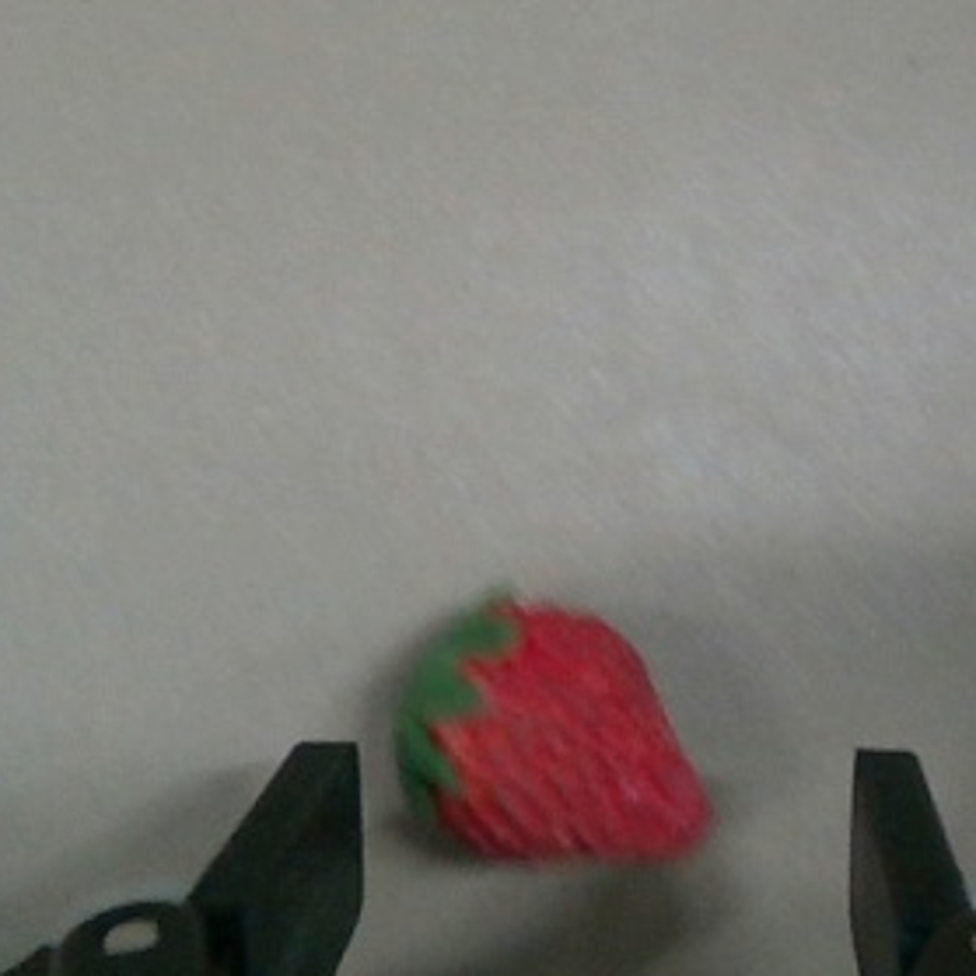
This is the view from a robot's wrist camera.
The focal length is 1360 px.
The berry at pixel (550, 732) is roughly 3.4 centimeters across.
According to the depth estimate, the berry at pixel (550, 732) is 16.5 centimeters from the camera.
